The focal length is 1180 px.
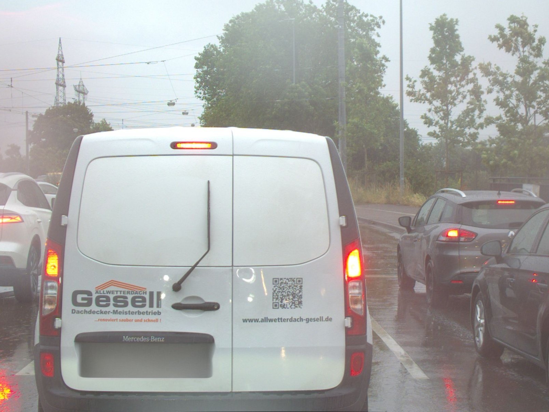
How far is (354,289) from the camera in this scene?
5850mm

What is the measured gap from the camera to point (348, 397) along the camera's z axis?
573 centimetres

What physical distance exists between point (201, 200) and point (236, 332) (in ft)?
2.18

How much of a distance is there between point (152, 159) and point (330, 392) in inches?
56.7

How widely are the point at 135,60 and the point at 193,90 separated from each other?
328mm

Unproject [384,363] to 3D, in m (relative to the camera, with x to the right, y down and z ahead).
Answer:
(0.55, 0.77, 5.82)

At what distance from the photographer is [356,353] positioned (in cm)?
579

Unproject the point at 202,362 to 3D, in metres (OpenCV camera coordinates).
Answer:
(-0.35, 0.76, 5.75)

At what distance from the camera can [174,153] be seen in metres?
5.84

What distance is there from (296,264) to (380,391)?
2.46 feet

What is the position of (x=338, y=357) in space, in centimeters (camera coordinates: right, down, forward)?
(31, 74, 582)

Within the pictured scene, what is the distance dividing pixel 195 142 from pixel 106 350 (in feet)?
3.61

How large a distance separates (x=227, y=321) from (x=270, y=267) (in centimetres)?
33

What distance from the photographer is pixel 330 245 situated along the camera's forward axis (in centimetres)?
579

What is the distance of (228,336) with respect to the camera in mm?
5766

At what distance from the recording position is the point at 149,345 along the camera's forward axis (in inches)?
227

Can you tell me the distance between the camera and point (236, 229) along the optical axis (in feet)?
19.0

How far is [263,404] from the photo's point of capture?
5.71 metres
